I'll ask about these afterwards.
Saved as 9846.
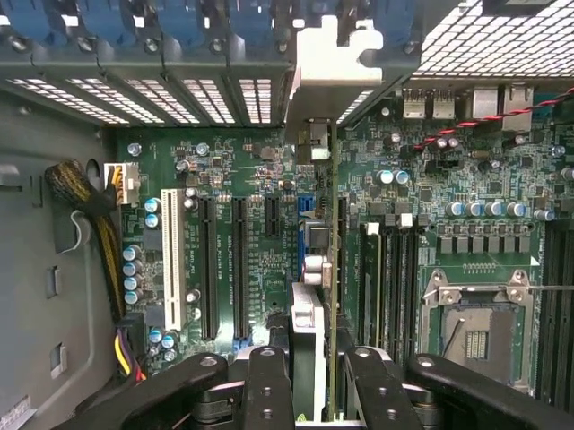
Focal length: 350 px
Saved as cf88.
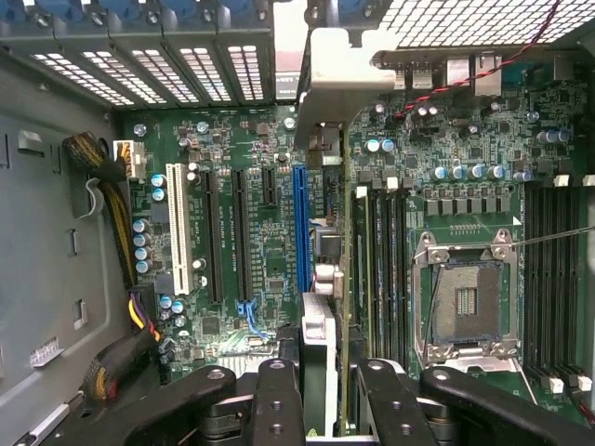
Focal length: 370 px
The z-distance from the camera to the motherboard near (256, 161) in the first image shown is 22.2 cm.
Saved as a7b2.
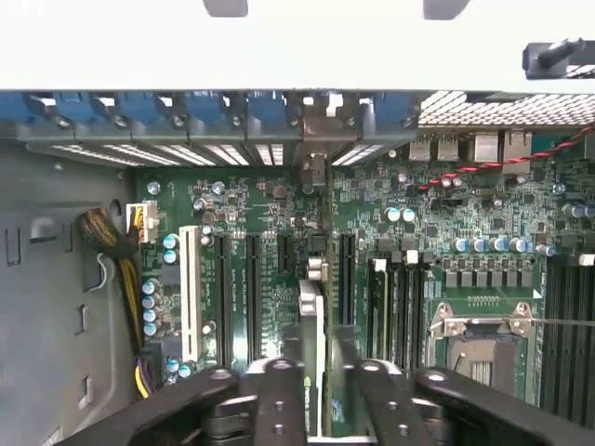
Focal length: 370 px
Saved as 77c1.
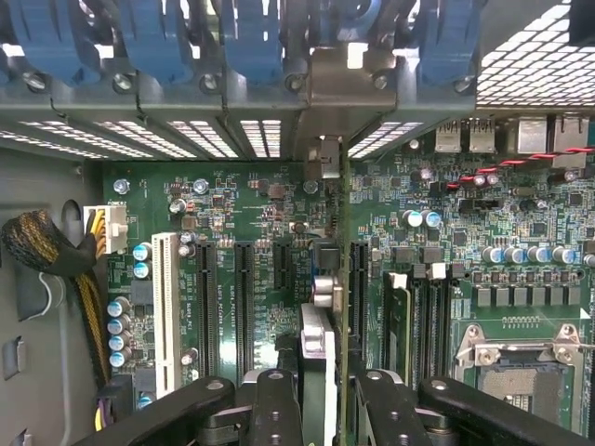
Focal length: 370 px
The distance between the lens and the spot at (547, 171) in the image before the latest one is 24.7 cm.
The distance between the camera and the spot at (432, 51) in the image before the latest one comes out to 9.0 cm.
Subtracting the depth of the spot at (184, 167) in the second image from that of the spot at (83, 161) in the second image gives -6.1 cm.
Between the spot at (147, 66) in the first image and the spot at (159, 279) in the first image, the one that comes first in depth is the spot at (147, 66) in the first image.
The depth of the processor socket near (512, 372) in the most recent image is 20.7 cm.
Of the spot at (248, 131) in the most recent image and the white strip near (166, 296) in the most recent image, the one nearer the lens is the spot at (248, 131) in the most recent image.
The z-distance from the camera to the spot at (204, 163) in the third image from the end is 24.8 cm.
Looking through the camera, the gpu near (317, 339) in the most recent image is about 12.4 cm away.
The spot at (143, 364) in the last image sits 20.0 cm from the camera.
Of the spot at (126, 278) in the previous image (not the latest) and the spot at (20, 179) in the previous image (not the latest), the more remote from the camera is the spot at (126, 278) in the previous image (not the latest).
